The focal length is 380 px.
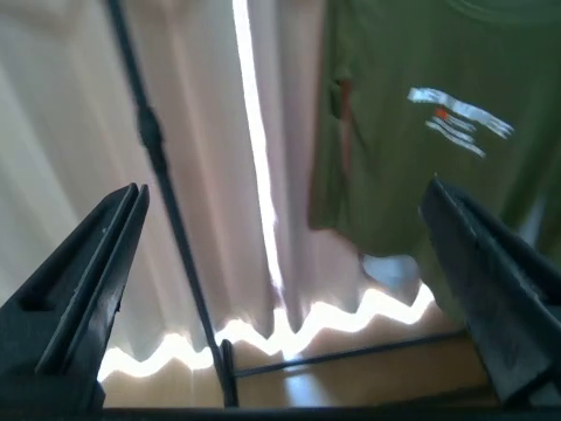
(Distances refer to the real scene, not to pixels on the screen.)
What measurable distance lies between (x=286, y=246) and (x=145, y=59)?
51.4 cm

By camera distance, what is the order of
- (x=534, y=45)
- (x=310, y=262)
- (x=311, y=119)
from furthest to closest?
(x=310, y=262)
(x=311, y=119)
(x=534, y=45)

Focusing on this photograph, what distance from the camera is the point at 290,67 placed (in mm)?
664

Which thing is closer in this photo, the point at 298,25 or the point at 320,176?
the point at 298,25

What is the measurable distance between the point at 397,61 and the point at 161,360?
104.2 cm

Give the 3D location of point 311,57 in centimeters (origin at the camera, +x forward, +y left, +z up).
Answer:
(66.8, -5.2, 26.6)

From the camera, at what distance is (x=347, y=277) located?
1069mm

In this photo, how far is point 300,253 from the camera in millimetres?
970

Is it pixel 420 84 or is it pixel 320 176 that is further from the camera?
pixel 320 176

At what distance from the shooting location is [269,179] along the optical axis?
31.46 inches

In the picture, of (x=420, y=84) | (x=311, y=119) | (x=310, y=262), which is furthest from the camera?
(x=310, y=262)

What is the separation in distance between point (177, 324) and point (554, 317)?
1125 mm

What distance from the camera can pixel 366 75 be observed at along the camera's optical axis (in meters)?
0.614

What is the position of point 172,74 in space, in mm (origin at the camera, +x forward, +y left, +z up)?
(678, 197, 247)

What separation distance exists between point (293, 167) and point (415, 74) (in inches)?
12.26

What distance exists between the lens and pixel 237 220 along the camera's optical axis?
2.938 feet

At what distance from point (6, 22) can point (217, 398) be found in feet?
3.217

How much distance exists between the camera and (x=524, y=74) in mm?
467

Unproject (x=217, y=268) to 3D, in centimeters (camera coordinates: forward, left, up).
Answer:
(102.6, 17.2, -15.6)

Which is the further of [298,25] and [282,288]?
[282,288]

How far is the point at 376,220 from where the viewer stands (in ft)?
2.463

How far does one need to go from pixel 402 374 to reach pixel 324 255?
40.3 cm

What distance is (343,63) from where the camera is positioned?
632 millimetres
